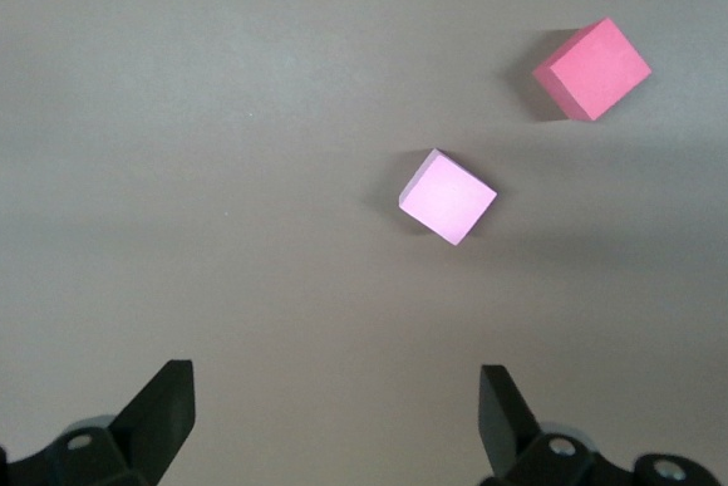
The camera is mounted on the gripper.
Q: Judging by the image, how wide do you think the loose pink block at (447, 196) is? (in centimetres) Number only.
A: 7.0
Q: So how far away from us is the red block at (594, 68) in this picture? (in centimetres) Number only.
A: 40.2
